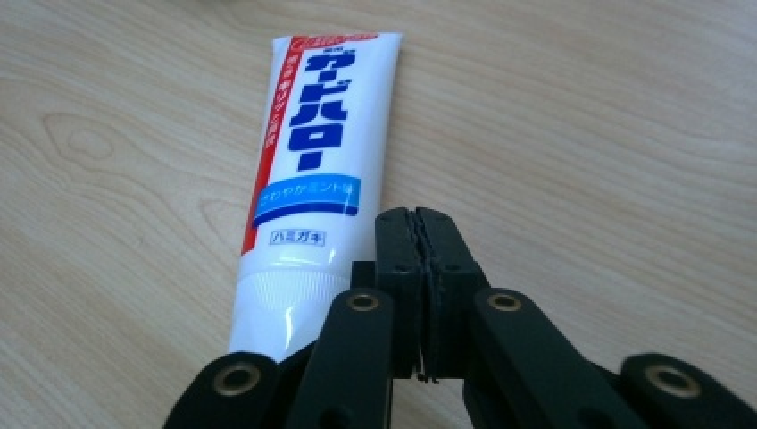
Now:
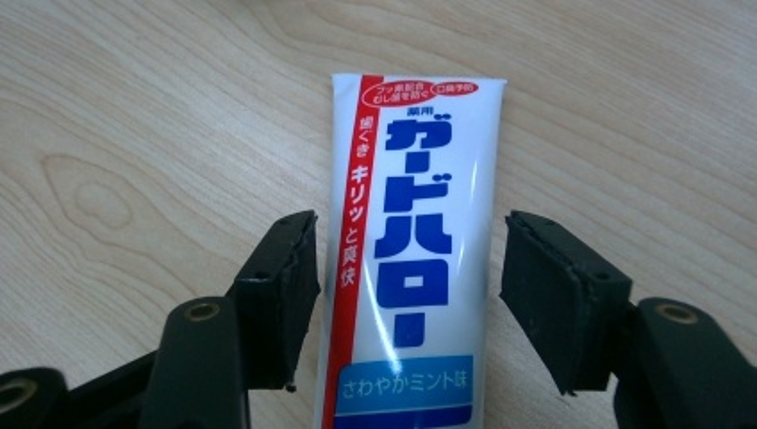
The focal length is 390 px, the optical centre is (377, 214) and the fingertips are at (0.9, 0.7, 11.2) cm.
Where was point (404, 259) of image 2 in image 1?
[311, 125]
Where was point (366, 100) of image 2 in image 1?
[294, 47]
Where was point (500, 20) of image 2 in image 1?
[404, 3]
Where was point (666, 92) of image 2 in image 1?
[529, 39]
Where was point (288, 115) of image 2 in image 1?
[240, 74]
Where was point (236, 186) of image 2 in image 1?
[199, 124]
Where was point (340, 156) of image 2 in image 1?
[272, 81]
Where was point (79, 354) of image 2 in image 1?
[63, 248]
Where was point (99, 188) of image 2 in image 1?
[87, 133]
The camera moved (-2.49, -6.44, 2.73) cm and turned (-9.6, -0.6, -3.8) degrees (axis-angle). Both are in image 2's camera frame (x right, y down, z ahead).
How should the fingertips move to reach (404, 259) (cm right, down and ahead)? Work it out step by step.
Same point in image 1: (311, 125)
Lens distortion: small
With the camera's turn undone = (311, 125) rotated by (9.6, 0.6, 3.8) degrees = (320, 49)
Shift in y = 49 - 259 = -210 px
Pixels from centre = 49 - 214 = -165 px
Depth = (focal length · move down - pixels from centre · move ahead) / shift = (390 · (-6.44) - (-165) · 2.73) / (-210) = (-2511.6 - (-450.45)) / (-210) = -2061.15 / (-210) = 9.8 cm
Right of the camera = (x - centre x) · depth / focal length = (404 - 377) · 9.8 / 390 = 0.7 cm
Down from the camera = (y - centre y) · depth / focal length = (259 - 214) · 9.8 / 390 = 1.1 cm
Offset = (right, down, depth) - fingertips = (0.7, 1.1, 9.8) - (0.9, 0.7, 11.2) = (-0.2, 0.4, -1.4) cm
Is that point where the fingertips would close? yes
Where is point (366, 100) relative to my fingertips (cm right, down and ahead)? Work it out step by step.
Same point in image 1: (294, 47)
Lens distortion: small
With the camera's turn undone = (294, 47) rotated by (9.6, 0.6, 3.8) degrees = (305, -42)
Shift in y = -42 - 100 = -142 px
Pixels from centre = -42 - 214 = -256 px
Depth = (focal length · move down - pixels from centre · move ahead) / shift = (390 · (-6.44) - (-256) · 2.73) / (-142) = (-2511.6 - (-698.88)) / (-142) = -1812.72 / (-142) = 12.8 cm
Right of the camera = (x - centre x) · depth / focal length = (366 - 377) · 12.8 / 390 = -0.4 cm
Down from the camera = (y - centre y) · depth / focal length = (100 - 214) · 12.8 / 390 = -3.7 cm
Offset = (right, down, depth) - fingertips = (-0.4, -3.7, 12.8) - (0.9, 0.7, 11.2) = (-1.3, -4.4, 1.6) cm
Is that point where the fingertips would close? no
